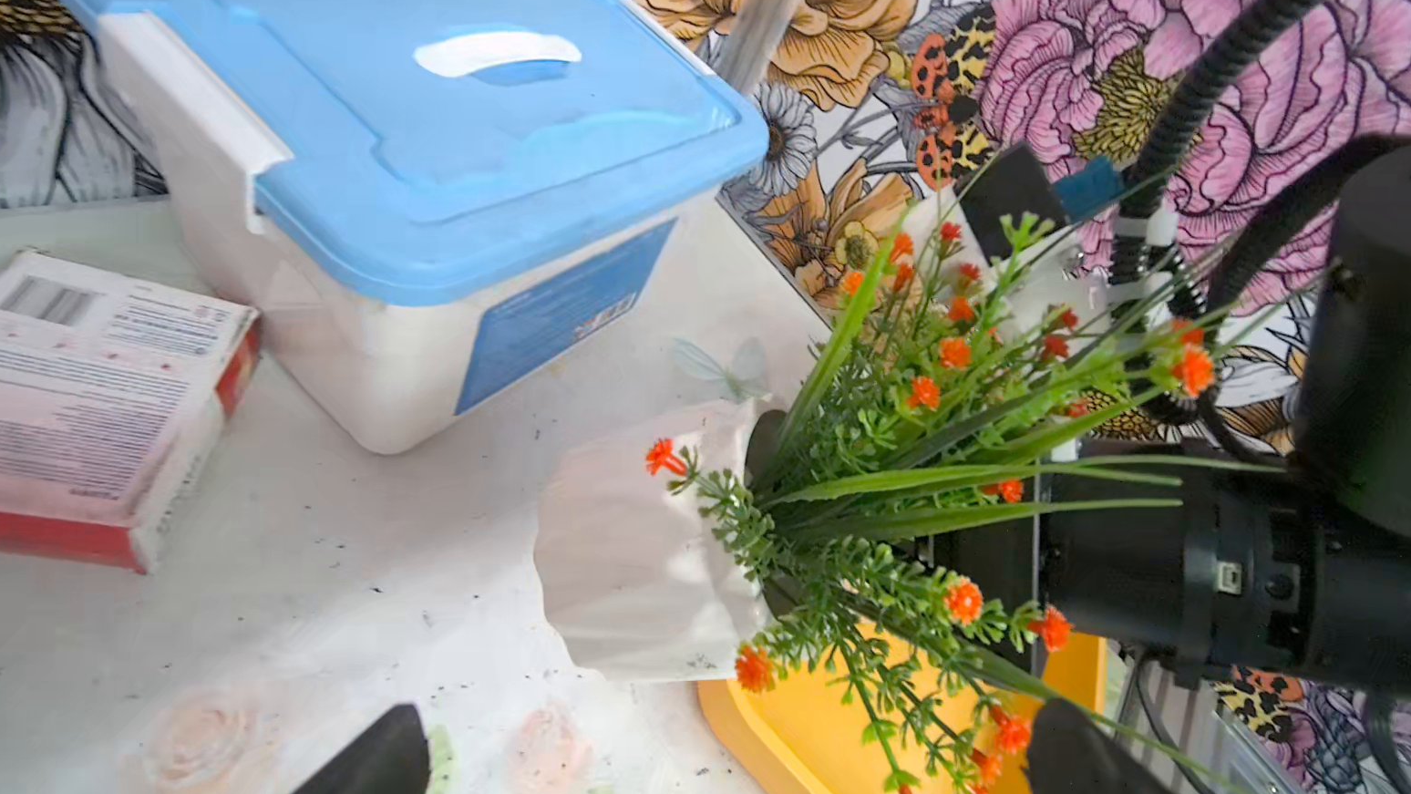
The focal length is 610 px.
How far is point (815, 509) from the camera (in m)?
0.170
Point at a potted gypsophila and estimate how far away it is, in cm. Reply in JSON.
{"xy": [758, 561], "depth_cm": 16.8}
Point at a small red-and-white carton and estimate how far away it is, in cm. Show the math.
Position in the image: (54, 420)
Edges: (46, 555), (83, 266)
Apparent size = √((83 − 46)² + (555 − 266)²) = 291 px
Actual size ≈ 13.9 cm
Depth = focal length × actual size ÷ apparent size = 610 × 13.9 ÷ 291 = 29.1 cm
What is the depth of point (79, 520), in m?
0.260
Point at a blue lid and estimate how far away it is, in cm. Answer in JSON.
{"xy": [491, 117], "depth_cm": 31.9}
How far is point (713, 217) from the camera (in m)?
0.699
